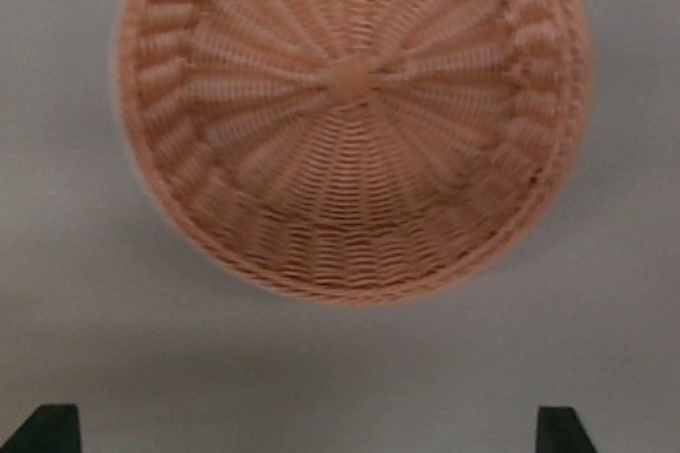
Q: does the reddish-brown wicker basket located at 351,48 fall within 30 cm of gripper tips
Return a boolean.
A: False
